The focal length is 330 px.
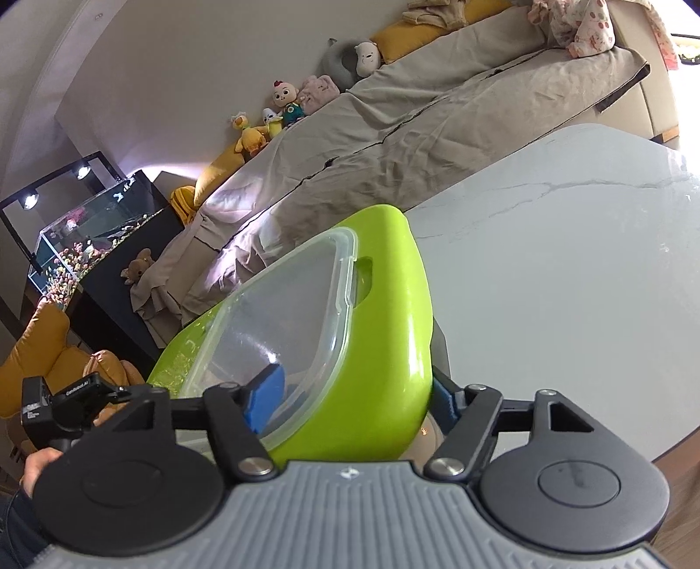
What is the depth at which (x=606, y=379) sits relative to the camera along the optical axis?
186 mm

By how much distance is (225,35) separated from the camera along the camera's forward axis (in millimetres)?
1318

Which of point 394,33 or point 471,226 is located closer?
point 471,226

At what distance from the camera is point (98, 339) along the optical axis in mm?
1382

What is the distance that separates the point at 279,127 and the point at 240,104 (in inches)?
12.31

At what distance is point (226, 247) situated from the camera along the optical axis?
1538 millimetres

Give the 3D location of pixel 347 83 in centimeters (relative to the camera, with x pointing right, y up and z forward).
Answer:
(-2.5, 111.5, 142.0)

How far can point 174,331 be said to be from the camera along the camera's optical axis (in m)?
1.430

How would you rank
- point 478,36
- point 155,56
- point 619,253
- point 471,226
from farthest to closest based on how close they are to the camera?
1. point 155,56
2. point 478,36
3. point 471,226
4. point 619,253

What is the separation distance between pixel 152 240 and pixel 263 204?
719mm

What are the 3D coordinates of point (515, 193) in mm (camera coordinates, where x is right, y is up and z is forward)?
(256, 166, 446)

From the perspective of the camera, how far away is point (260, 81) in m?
1.503

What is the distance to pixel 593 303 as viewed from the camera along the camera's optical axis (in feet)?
0.781

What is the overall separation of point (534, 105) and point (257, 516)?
1.125 meters

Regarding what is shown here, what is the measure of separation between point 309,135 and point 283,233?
68.8cm

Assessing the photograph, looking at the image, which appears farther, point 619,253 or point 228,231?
point 228,231

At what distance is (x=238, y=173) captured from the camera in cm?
163.3
